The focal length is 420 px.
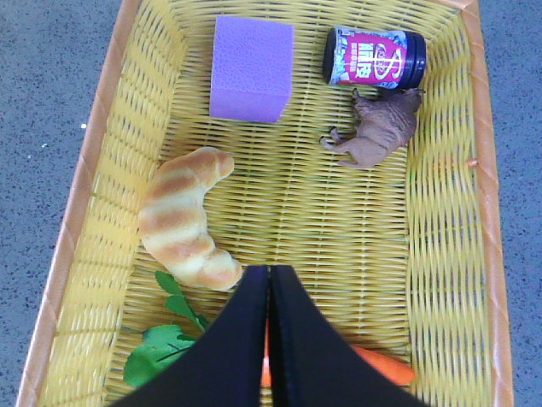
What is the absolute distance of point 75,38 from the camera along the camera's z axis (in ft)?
1.232

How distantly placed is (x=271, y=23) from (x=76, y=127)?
0.183 metres

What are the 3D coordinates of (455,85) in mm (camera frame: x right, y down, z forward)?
(153, -98, 351)

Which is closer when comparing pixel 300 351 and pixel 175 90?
pixel 300 351

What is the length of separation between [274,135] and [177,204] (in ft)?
0.365

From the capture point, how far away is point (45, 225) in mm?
334

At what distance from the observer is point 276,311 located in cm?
8.9

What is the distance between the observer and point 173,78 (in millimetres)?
363

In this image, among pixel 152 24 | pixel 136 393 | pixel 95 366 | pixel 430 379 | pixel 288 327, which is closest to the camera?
pixel 136 393

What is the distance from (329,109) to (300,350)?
32.5 cm

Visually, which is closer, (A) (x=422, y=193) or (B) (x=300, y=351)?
(B) (x=300, y=351)

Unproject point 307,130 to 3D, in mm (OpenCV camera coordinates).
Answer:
(32, -64, 368)

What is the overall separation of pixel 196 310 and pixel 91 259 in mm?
85

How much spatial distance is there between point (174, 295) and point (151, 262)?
32 millimetres

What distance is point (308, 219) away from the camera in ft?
1.145

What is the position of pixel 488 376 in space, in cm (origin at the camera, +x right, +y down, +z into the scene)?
(13.9, 11.0, 27.4)

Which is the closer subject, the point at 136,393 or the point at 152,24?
the point at 136,393

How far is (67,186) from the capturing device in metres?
0.342

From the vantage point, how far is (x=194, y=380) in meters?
0.064

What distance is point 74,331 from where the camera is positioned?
0.266 m

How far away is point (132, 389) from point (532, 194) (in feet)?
1.206

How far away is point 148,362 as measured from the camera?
27.3cm

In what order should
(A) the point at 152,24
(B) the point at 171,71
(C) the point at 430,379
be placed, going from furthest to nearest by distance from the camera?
1. (B) the point at 171,71
2. (A) the point at 152,24
3. (C) the point at 430,379
